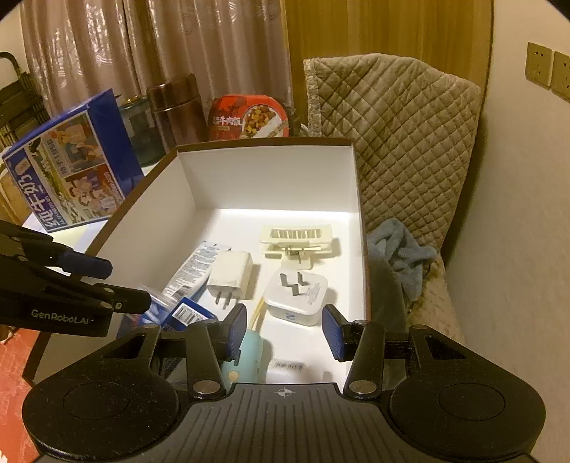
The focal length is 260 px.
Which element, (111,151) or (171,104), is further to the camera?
(171,104)

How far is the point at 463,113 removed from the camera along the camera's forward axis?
0.444 meters

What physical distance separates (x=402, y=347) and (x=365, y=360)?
0.021m

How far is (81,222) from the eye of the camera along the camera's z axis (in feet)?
1.411

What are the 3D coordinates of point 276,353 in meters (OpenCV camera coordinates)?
(-0.007, 0.104, 0.247)

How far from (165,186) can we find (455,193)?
64.7 cm

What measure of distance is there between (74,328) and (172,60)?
1524 millimetres

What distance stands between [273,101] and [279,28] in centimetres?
97.6

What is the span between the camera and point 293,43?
17.50 inches

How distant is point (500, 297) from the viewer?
492 mm

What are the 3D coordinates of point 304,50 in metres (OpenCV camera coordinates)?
(0.043, -0.415, 0.452)

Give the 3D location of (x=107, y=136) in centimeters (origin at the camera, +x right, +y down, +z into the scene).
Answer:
(-28.8, -18.0, 33.9)

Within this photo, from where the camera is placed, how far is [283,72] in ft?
3.835

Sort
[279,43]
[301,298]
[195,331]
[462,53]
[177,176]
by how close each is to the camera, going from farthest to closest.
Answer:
[279,43] > [462,53] > [177,176] > [301,298] > [195,331]

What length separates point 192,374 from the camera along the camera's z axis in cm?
6.2

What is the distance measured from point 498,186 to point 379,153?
12.72 inches

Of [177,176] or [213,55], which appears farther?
[213,55]

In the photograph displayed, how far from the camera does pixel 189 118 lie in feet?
1.574

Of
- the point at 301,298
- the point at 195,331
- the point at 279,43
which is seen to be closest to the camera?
the point at 195,331

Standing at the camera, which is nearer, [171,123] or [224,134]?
[171,123]

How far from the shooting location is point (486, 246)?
56.1 centimetres

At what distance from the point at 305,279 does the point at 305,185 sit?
0.469 ft

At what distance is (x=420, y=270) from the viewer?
23.10 inches
